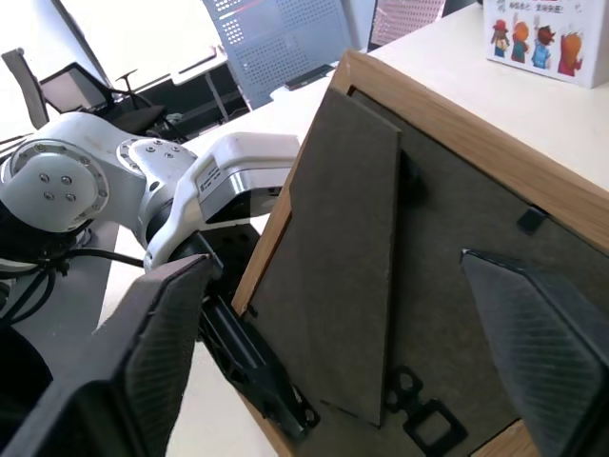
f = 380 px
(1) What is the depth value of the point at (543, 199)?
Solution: about 3.5 inches
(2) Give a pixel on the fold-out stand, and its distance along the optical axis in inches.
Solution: (332, 276), 5.3 inches
